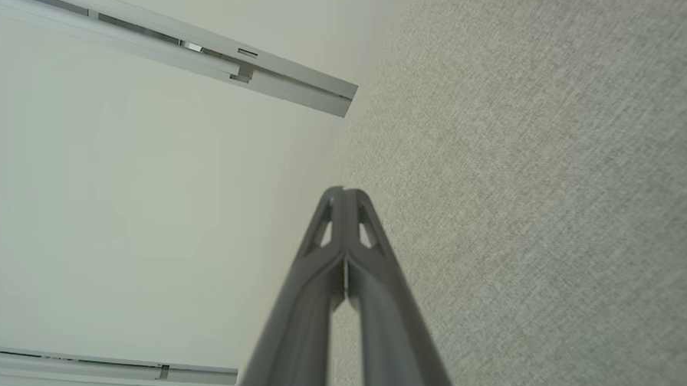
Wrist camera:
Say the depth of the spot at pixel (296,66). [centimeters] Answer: 69.4 centimeters
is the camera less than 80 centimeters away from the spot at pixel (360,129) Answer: yes
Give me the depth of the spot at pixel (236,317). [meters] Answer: 0.972 meters
